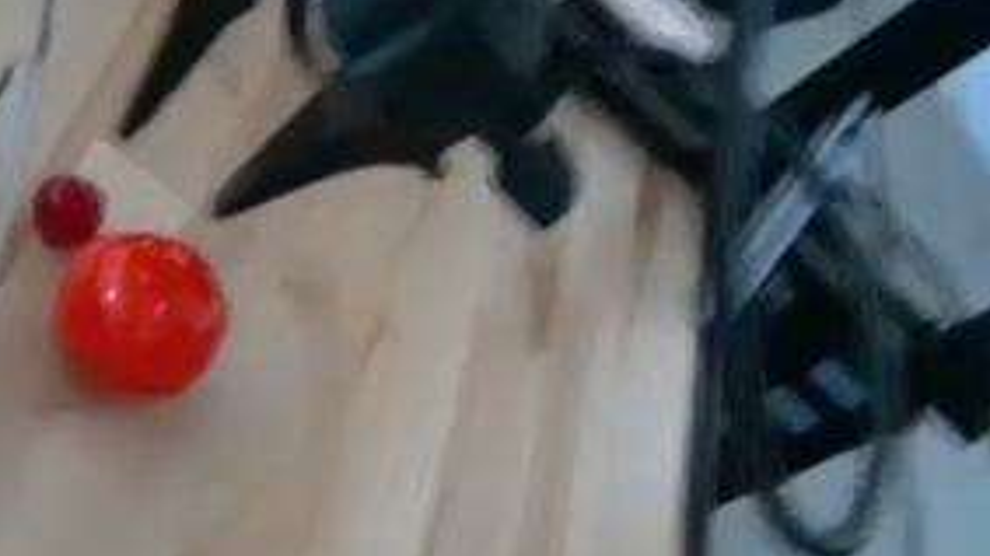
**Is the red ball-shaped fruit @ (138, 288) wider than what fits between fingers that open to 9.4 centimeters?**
Nope.

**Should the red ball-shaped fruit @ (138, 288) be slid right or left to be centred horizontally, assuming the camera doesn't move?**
right

